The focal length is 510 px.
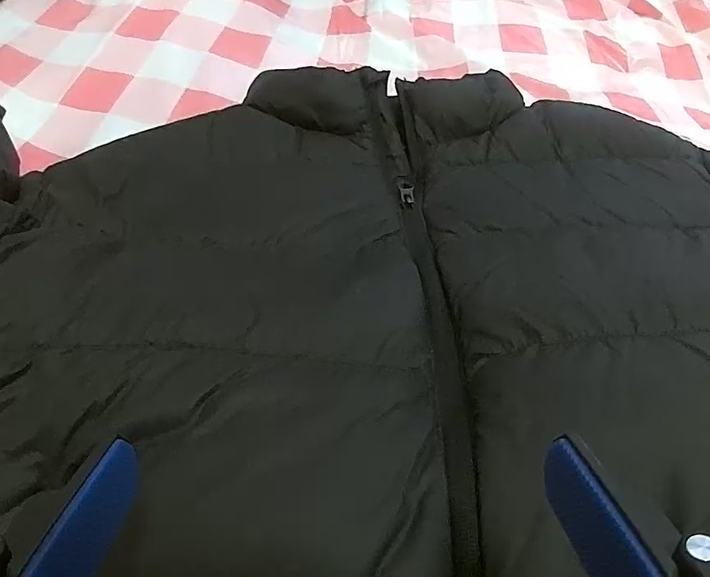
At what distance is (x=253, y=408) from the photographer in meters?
0.18

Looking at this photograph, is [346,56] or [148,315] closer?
[148,315]

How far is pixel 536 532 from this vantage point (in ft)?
0.47

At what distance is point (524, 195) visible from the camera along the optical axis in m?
0.32

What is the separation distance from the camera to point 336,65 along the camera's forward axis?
48.2 centimetres

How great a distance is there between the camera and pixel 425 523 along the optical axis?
15.3cm

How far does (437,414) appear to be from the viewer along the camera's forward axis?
0.629 feet

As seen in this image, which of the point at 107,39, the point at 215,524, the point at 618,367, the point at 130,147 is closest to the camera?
the point at 215,524

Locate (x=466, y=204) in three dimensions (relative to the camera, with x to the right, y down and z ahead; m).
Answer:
(0.072, -0.055, 0.322)

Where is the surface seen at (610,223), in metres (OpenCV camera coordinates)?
(0.160, -0.041, 0.289)

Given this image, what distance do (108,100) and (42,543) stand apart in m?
0.40

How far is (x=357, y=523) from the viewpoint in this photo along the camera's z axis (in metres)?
0.15

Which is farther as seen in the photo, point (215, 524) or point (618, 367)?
point (618, 367)

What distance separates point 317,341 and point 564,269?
0.13 meters

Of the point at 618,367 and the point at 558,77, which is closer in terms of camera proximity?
the point at 618,367

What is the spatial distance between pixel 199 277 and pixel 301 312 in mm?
52

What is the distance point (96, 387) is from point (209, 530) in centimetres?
7.4

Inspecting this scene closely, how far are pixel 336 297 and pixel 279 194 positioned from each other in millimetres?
100

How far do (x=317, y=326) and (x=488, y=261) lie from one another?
0.320 feet

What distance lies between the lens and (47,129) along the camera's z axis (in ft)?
1.12

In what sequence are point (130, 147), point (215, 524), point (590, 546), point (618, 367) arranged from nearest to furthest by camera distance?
1. point (590, 546)
2. point (215, 524)
3. point (618, 367)
4. point (130, 147)

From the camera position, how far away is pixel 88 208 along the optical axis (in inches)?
10.47

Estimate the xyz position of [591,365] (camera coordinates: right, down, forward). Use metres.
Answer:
(0.097, 0.031, 0.191)
